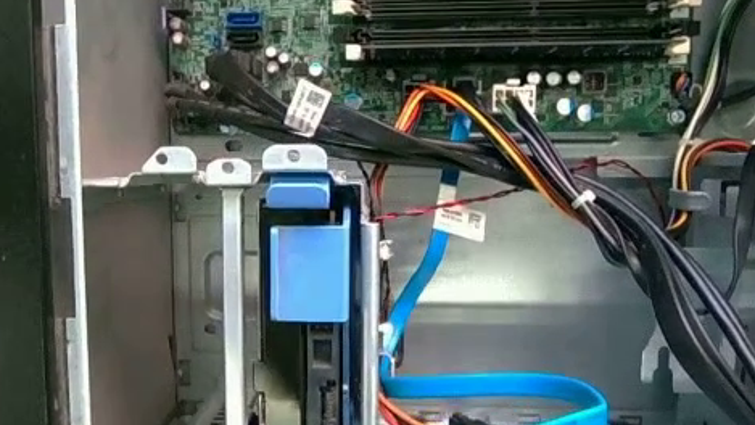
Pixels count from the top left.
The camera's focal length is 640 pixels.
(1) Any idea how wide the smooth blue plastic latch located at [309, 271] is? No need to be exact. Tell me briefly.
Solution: 0.02 m wide.
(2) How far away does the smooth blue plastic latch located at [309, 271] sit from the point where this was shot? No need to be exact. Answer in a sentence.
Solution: I'd estimate 0.17 m.
